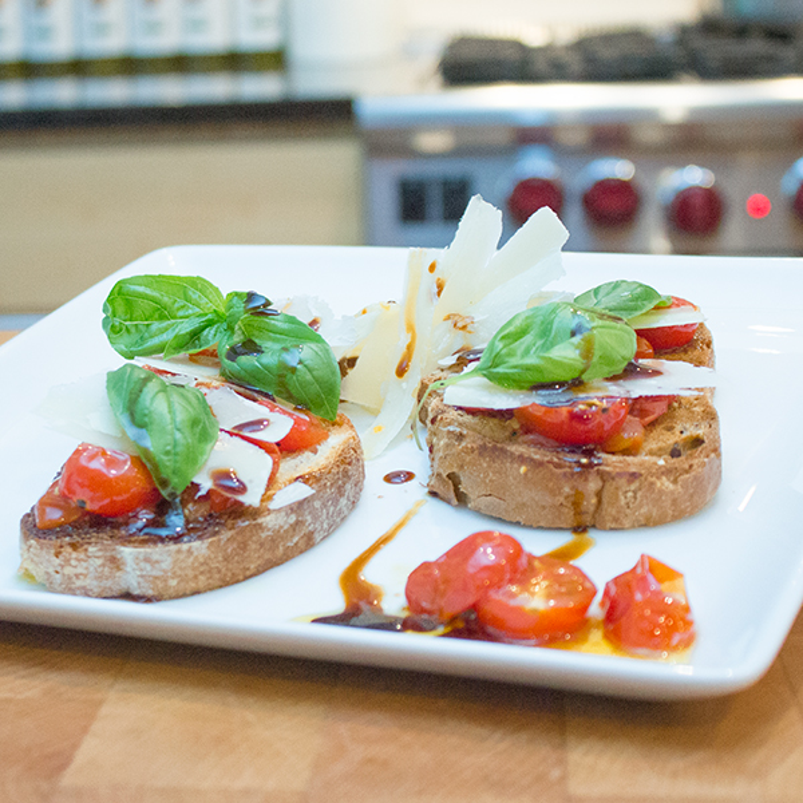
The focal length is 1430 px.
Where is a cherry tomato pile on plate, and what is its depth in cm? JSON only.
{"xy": [550, 597], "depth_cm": 35.9}
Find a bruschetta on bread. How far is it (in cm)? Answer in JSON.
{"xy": [194, 450], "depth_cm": 38.2}
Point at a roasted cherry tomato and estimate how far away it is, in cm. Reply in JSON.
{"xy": [538, 602], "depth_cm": 35.7}
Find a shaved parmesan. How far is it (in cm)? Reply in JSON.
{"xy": [609, 387], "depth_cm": 41.8}
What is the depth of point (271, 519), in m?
0.400
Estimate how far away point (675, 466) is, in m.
0.414
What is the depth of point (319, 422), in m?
0.447
